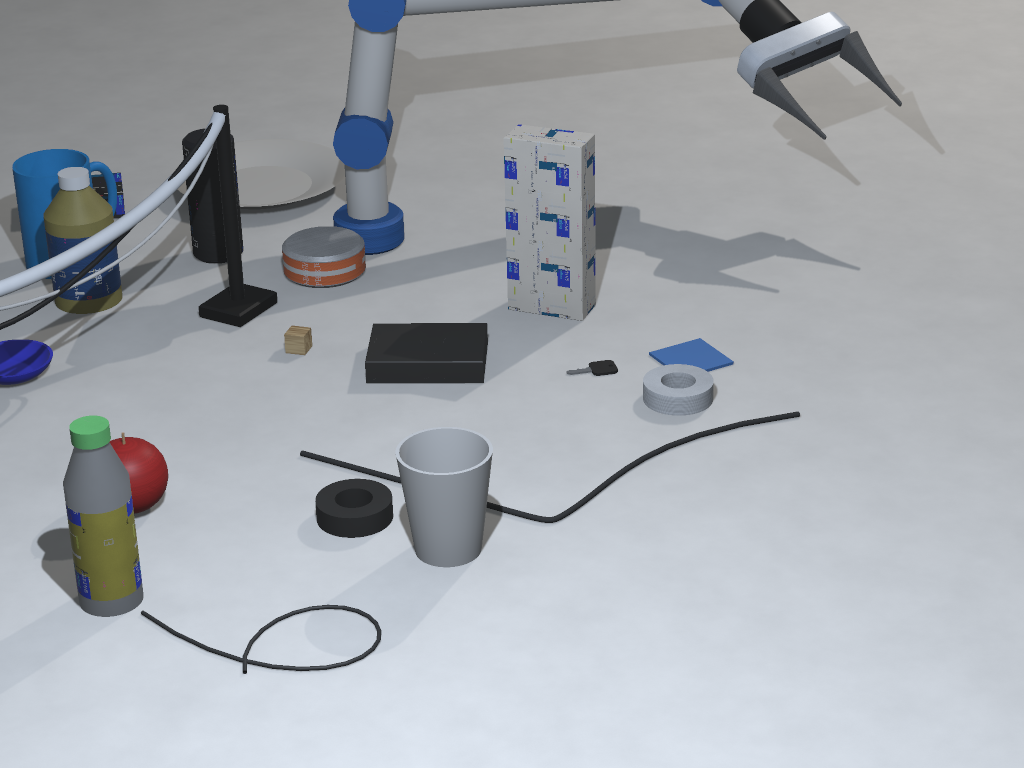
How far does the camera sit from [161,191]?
2052mm

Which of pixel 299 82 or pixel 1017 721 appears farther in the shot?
pixel 299 82

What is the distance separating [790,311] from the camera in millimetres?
2182

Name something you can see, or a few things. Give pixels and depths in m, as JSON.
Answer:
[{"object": "cube", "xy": [298, 340], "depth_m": 2.116}, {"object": "box", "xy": [427, 353], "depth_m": 2.069}]

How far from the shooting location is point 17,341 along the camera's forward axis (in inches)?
83.55

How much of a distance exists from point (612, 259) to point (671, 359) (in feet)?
0.787

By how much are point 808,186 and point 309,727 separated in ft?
3.577

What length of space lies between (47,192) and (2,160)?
14.50 inches

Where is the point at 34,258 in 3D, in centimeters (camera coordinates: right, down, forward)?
(-49.4, -13.0, 228.4)

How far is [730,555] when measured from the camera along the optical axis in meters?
1.790

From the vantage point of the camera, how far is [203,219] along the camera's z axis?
228.7 centimetres

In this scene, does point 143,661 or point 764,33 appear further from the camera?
point 764,33

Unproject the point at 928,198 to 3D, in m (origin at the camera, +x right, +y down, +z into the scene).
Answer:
(0.457, -0.203, 2.422)

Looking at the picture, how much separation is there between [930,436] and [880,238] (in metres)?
0.427

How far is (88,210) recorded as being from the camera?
217.5cm

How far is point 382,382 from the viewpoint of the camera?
2.066m

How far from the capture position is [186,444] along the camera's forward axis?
1973 mm

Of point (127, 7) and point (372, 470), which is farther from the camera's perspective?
point (127, 7)
